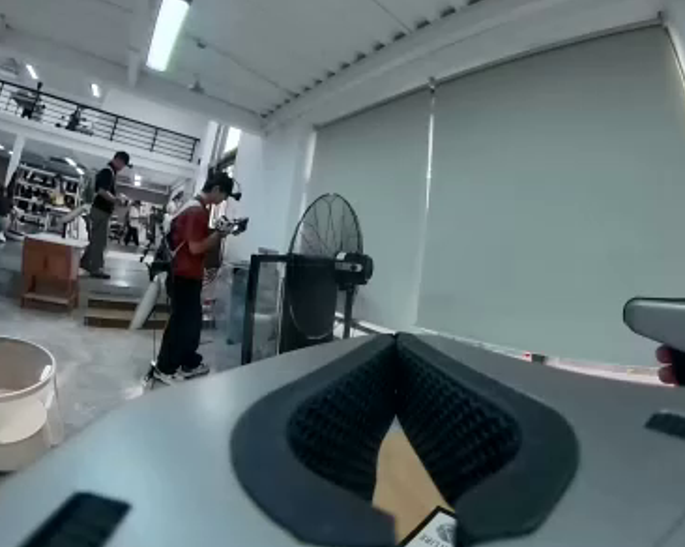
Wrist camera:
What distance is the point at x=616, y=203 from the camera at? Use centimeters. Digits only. 112.7
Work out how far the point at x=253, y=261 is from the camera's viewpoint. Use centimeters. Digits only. 180.1
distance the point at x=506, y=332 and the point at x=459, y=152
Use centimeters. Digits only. 137.9
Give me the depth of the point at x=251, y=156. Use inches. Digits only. 178.2
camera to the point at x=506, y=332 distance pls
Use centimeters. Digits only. 173.3
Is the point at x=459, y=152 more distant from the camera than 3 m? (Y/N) N
